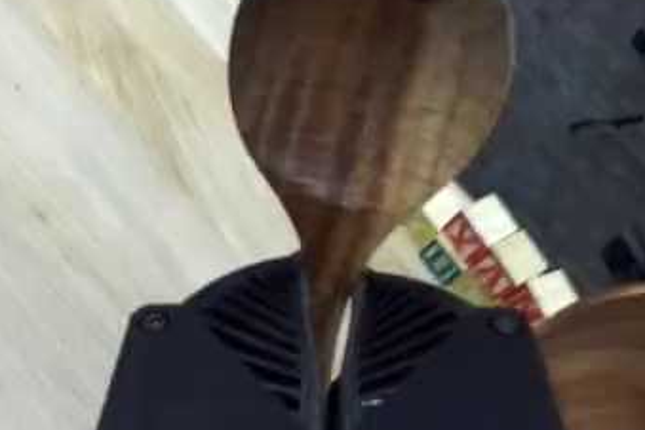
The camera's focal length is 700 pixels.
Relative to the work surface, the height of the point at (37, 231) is 0.00 m.
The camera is 0.40 m above the work surface.
